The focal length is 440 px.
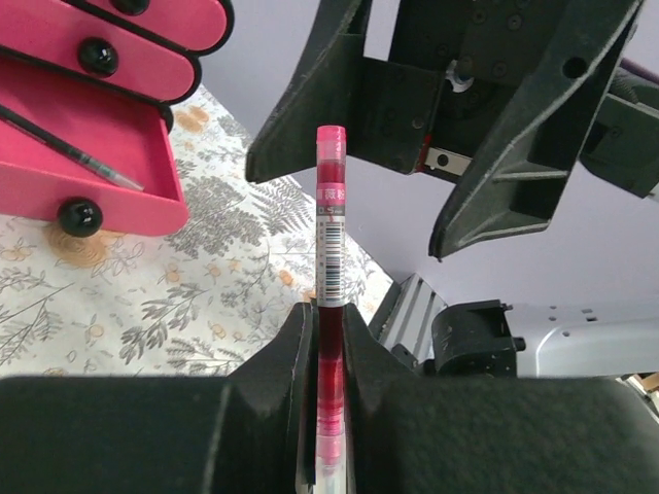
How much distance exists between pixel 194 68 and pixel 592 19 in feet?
1.19

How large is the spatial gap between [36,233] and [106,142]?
131mm

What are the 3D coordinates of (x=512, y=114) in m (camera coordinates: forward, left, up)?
(0.149, -0.062, 0.045)

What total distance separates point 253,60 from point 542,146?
623 millimetres

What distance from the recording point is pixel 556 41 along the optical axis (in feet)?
0.50

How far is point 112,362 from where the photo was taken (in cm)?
30.0

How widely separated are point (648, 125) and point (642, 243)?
1.528 ft

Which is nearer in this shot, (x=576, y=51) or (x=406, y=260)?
(x=576, y=51)

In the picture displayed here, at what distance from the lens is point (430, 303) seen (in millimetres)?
701

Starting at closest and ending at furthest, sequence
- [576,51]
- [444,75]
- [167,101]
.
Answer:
1. [576,51]
2. [444,75]
3. [167,101]

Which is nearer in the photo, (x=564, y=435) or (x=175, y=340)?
(x=564, y=435)

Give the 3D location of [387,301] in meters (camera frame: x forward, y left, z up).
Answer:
(0.625, -0.082, -0.076)

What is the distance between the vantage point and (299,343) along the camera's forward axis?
10.3 centimetres

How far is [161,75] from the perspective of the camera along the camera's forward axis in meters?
0.41

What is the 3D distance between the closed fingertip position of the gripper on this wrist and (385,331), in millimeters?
432

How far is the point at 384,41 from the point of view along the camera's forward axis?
0.63 m

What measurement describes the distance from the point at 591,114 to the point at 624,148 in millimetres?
103

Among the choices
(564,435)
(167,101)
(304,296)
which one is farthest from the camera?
(304,296)

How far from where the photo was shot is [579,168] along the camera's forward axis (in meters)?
0.61

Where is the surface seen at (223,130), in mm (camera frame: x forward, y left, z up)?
(622, 148, 163)

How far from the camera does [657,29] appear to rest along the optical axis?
519 mm

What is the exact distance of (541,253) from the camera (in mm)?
665

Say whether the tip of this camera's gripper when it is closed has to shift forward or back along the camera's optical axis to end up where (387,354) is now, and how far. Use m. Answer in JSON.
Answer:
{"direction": "back", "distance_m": 0.052}

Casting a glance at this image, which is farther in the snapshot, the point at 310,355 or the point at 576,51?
the point at 576,51

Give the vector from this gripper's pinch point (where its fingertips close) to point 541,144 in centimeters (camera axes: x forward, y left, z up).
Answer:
(2.7, -8.5, 6.1)

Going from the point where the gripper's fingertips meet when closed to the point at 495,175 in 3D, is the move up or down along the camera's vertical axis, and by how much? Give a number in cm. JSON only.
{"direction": "up", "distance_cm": 4.4}

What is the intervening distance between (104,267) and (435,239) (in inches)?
11.63
